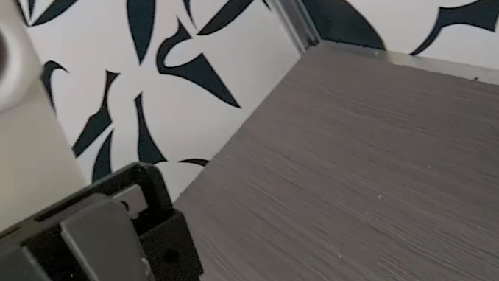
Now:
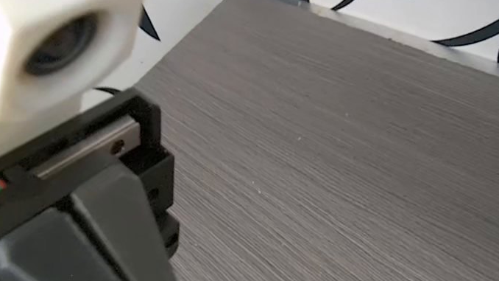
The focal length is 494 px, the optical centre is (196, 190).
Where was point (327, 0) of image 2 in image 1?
[404, 46]
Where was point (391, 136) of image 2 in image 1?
[481, 186]
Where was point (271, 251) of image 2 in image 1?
out of view
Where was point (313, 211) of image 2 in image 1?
[398, 274]
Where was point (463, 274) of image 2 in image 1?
out of view
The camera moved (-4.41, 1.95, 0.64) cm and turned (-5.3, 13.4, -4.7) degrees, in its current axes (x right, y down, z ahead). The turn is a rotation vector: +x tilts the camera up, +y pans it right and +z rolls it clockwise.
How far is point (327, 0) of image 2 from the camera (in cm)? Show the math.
In image 1: (404, 46)
Lens distortion: small, but non-square pixels can throw off triangulation
Depth by eye ≈ 66.3 cm
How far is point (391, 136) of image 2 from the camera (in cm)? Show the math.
In image 1: (481, 186)
Lens distortion: small
Corrected for the turn = (481, 186) rotated by (5.3, -13.4, 4.7) degrees = (345, 159)
Disparity in x = 345 - 391 = -46 px
Pixels from centre = 345 - 196 = 149 px
Depth = (focal length · move right - pixels from centre · move ahead) / disparity = (494 · (-4.41) - 149 · 0.64) / (-46) = (-2178.54 - 95.36) / (-46) = -2273.9 / (-46) = 49.4 cm
